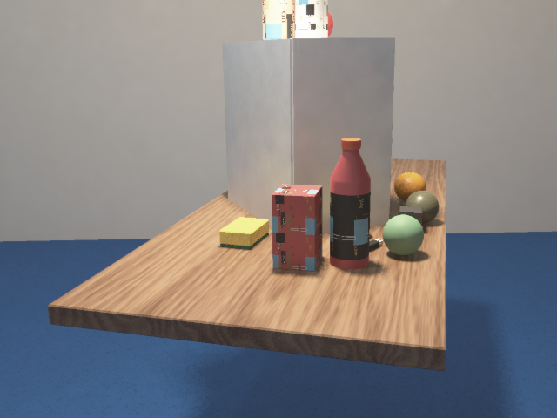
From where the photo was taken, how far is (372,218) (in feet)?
3.746

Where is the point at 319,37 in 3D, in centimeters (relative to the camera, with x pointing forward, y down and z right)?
(105.2, -30.4, 7.3)

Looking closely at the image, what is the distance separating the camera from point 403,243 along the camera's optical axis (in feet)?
3.113

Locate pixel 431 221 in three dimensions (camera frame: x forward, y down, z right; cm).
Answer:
(117.4, 2.5, 30.2)

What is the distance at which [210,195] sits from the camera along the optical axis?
11.715 ft

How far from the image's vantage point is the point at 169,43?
334.4cm

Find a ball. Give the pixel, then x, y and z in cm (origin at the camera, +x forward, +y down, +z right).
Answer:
(403,234), at (94.7, 4.1, 19.9)

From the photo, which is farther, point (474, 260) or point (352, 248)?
point (474, 260)

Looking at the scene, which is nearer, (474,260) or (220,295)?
(220,295)

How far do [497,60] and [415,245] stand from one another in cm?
280.0

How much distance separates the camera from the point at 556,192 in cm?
359.6

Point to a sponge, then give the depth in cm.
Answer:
(244,233), 101.6 cm

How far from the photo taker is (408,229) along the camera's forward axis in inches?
37.31

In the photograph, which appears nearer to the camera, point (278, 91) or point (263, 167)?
point (278, 91)

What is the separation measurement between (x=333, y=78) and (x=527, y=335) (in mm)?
1725

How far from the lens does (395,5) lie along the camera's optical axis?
3.311 meters

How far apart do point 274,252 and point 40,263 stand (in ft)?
8.699

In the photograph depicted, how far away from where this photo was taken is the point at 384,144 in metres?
1.115

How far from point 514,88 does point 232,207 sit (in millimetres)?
2679
